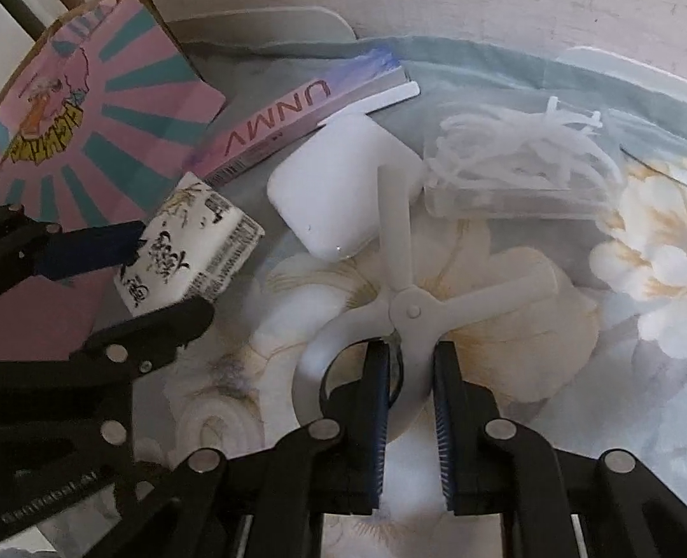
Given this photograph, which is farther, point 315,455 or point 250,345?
point 250,345

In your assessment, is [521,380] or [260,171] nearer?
[521,380]

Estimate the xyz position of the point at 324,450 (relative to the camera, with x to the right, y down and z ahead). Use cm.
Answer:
(-0.5, 3.3, 7.1)

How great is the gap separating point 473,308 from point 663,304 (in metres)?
0.092

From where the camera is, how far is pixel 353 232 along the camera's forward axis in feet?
0.545

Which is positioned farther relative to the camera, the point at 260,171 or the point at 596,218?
the point at 260,171

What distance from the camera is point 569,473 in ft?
0.198

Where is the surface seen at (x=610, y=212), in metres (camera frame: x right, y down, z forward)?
(0.116, -0.028, 0.140)

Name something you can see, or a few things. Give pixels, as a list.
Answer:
- tissue pack [198,253]

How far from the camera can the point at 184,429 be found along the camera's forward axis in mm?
184

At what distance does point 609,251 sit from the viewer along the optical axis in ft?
0.456

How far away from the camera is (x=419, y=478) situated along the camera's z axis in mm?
138

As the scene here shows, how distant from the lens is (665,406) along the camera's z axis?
115mm

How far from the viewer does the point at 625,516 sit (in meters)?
0.043

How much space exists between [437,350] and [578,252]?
83 mm

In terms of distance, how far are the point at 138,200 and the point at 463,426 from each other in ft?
0.751

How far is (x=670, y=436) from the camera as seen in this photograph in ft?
0.363
